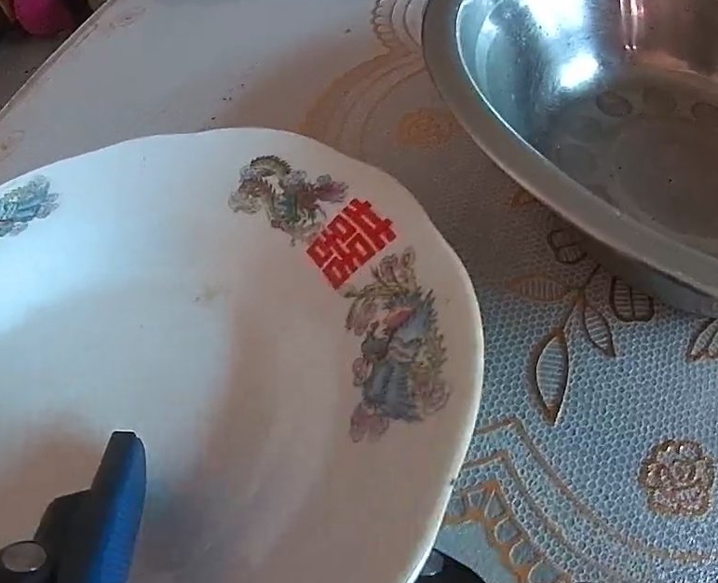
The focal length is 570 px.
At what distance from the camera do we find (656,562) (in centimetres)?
11.3

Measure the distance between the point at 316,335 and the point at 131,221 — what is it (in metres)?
0.083

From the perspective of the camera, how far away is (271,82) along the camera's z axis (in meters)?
0.236

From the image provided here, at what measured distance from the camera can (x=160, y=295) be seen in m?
0.166

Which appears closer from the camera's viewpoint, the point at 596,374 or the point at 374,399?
the point at 374,399

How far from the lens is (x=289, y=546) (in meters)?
0.100

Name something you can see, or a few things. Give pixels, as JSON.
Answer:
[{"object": "steel bowl", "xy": [699, 112]}]

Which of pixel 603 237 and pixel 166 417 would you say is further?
pixel 166 417

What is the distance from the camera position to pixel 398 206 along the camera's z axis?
0.139 m

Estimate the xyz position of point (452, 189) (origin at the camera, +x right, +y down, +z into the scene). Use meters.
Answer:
(0.031, -0.033, 0.184)

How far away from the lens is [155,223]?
0.176 meters

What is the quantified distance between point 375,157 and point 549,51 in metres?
0.075

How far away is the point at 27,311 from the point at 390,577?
0.148 meters

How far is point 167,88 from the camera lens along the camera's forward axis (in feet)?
0.821

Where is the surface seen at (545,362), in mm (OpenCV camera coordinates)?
(50, 18, 146)

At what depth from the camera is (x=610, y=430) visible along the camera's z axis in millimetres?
133

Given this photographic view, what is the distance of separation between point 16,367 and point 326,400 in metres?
0.100
